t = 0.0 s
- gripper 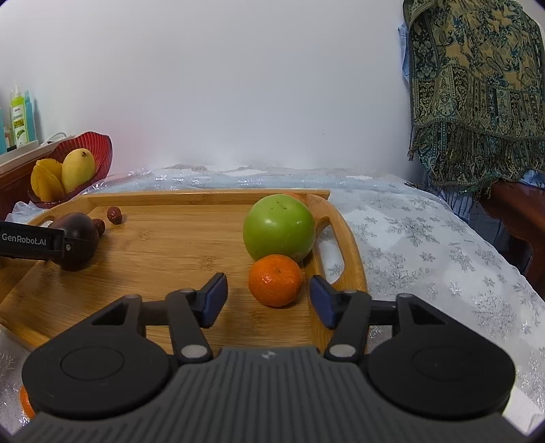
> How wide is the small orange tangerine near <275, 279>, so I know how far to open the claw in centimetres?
3.7 cm.
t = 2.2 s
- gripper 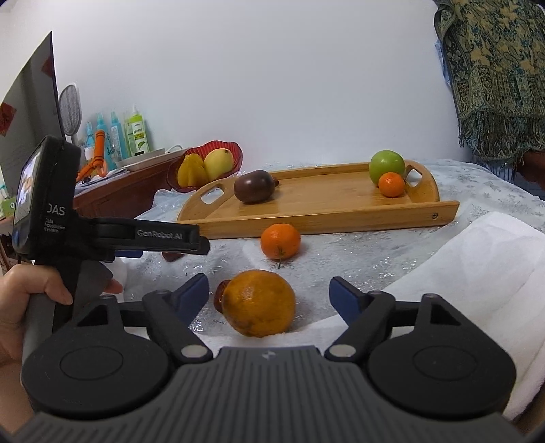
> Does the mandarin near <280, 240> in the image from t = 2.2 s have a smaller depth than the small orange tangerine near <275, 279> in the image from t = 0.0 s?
No.
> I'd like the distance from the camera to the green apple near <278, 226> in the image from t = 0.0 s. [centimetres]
18.2 cm.
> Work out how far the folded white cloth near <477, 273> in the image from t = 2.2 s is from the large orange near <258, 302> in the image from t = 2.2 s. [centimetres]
18.3 cm.
